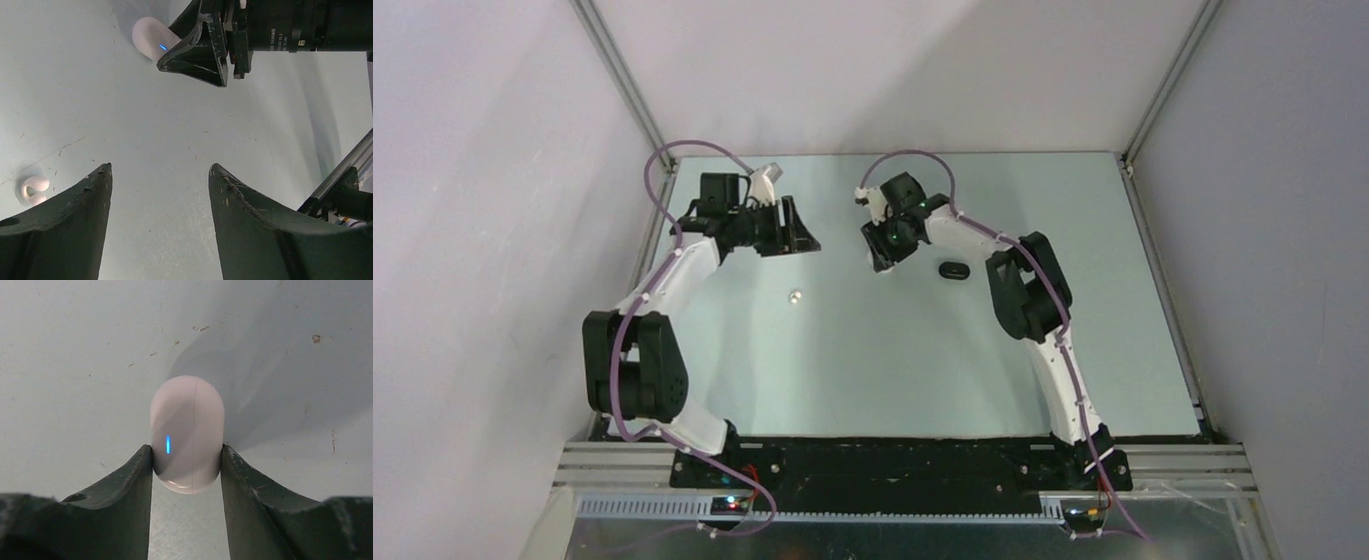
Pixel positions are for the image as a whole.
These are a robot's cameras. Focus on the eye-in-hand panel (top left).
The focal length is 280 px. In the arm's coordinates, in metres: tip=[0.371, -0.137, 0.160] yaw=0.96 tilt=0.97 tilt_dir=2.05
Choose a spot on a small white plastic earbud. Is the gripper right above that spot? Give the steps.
Small white plastic earbud: pixel (34, 189)
Where the gripper would land: (75, 147)
Offset right in the image ≈ -0.041 m
Offset up in the image ≈ -0.036 m
Image right, in the arm's axes = (cos(yaw), sin(yaw)) = (cos(0.96), sin(0.96)) = (0.574, 0.819)
Image up, in the arm's axes = (-sin(yaw), cos(yaw)) = (-0.819, 0.574)
Move = offset right × image right + offset up × image up = -0.041 × (0.574, 0.819) + (-0.036) × (-0.819, 0.574) = (0.006, -0.054) m
New position = tip + move = (0.371, -0.137) + (0.006, -0.054) = (0.377, -0.191) m
Length of the move = √(0.006² + (-0.054)²) = 0.054 m
Lined up (within 0.02 m)? 0.054 ≥ 0.02, so no
